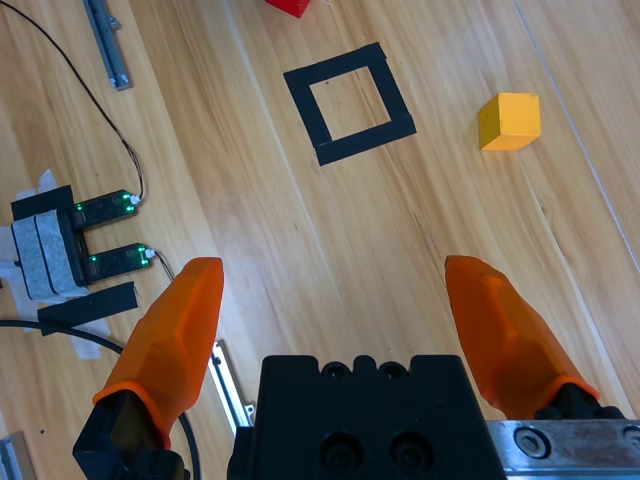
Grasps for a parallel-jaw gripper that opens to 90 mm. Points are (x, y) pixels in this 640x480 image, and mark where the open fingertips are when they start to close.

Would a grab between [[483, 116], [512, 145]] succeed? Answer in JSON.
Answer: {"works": false, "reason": "too_narrow"}

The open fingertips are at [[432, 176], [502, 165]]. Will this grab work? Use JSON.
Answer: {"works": false, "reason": "misses"}

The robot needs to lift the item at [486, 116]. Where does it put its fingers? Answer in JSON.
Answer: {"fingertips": [[472, 102], [524, 159]]}

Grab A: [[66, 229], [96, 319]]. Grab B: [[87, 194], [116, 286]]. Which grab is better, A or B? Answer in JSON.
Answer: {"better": "B", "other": "finger_hits_object"}

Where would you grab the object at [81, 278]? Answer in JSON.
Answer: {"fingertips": [[76, 200], [104, 292]]}

